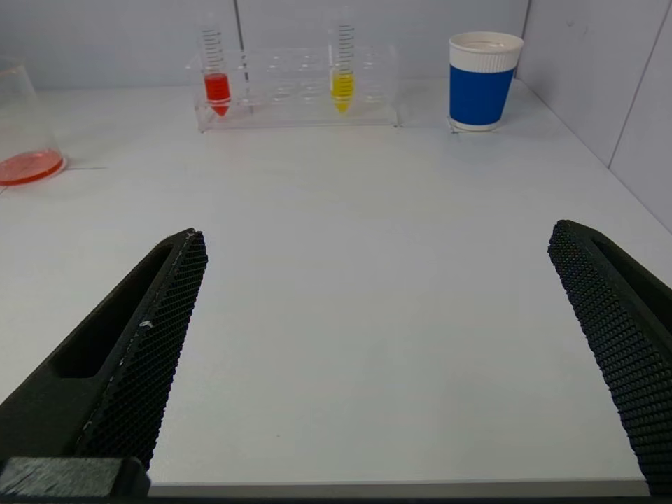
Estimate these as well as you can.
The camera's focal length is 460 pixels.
1. How far away from the viewer does the table @ [346, 246] sit, in mm?
356 mm
2. Compute the norm of the vector from the surface at [227, 57] to the table @ [346, 246]. Use mm.
438 mm
3. The surface at [278, 159] is how far from the camera, in mm?
478 mm
